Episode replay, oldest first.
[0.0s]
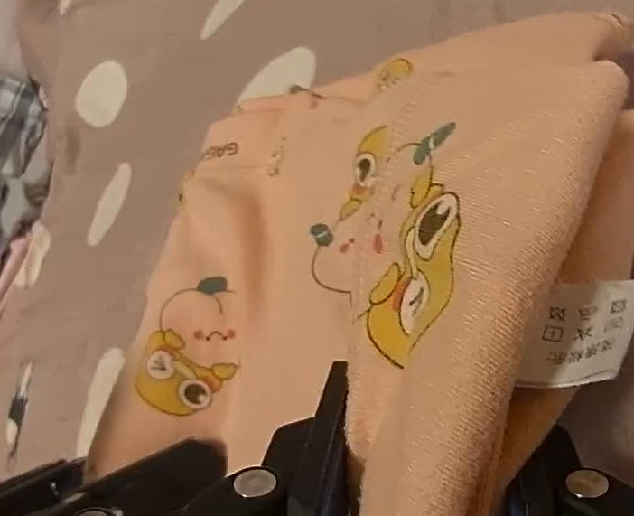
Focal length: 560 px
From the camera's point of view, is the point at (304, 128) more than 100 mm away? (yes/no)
Yes.

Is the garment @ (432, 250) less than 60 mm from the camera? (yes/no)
No.

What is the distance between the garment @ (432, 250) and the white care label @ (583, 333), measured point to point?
30 mm.

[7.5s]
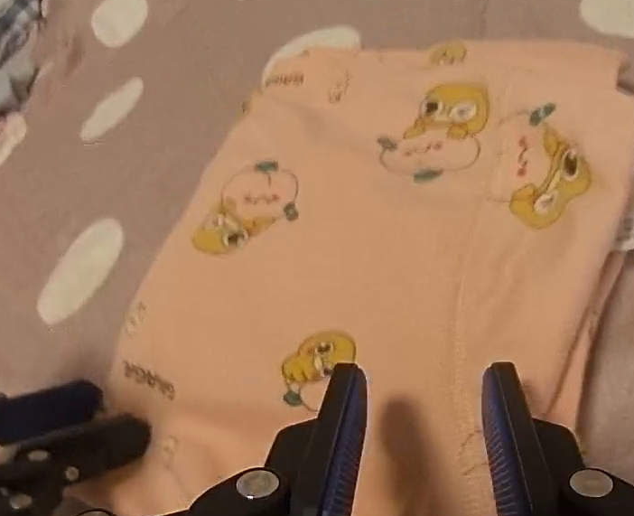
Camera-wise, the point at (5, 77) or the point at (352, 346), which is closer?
The point at (352, 346).

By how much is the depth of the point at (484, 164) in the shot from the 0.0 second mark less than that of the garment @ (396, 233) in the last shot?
83 mm.

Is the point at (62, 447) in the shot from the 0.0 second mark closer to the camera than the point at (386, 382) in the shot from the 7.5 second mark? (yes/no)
No.

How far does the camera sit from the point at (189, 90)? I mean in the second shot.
382 mm.

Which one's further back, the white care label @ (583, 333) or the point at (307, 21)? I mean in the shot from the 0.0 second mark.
The point at (307, 21).

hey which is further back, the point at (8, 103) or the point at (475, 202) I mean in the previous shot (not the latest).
The point at (8, 103).

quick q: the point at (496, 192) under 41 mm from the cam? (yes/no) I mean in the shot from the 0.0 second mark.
No.

